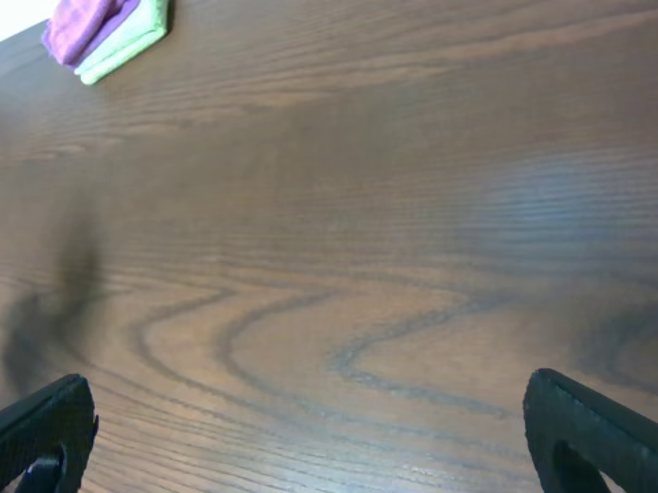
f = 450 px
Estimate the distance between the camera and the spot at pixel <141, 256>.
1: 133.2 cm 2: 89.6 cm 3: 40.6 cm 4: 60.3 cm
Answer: 3
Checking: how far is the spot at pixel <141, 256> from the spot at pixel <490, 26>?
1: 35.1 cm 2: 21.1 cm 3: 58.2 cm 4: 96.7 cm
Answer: 1
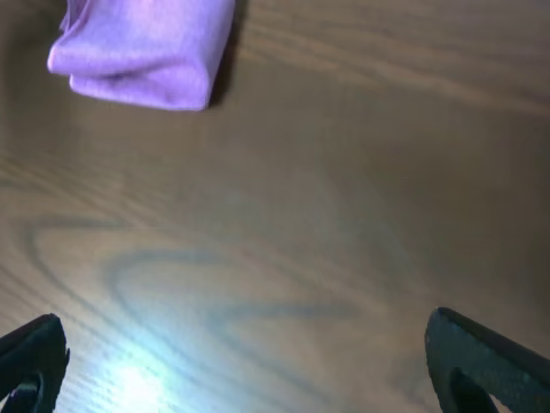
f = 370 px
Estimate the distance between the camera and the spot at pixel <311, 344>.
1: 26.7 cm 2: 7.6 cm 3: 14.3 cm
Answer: 1
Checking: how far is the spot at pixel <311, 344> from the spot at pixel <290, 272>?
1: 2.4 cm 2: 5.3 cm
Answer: 2
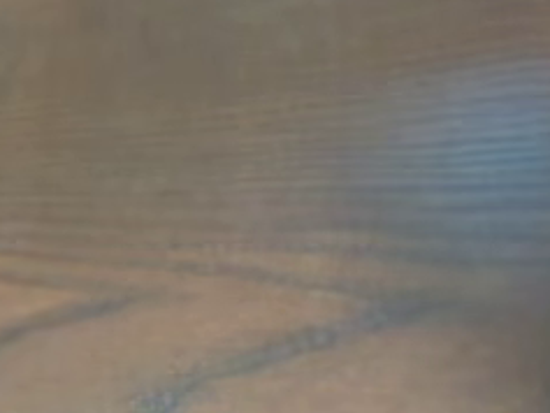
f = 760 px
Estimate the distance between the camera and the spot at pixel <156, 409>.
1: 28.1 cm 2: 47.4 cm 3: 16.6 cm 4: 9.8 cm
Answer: 1
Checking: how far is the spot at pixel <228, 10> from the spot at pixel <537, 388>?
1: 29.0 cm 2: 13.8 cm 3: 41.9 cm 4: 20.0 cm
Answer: 4
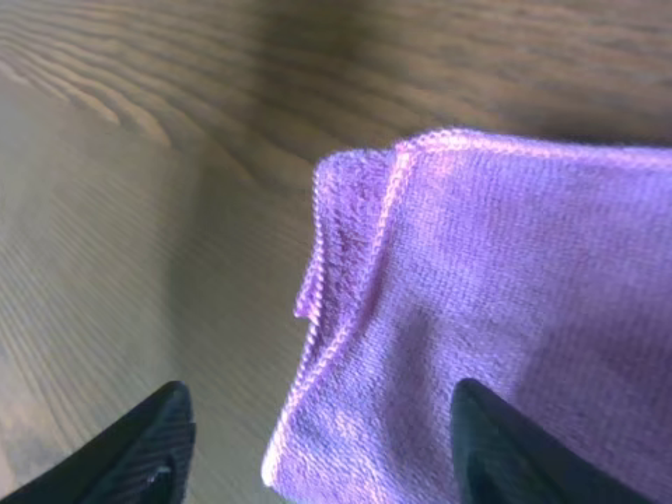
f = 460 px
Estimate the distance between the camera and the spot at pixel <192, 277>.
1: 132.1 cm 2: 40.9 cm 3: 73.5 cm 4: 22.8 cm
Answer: 4
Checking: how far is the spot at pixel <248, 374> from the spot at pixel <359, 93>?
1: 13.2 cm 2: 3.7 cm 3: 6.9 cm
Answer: 1
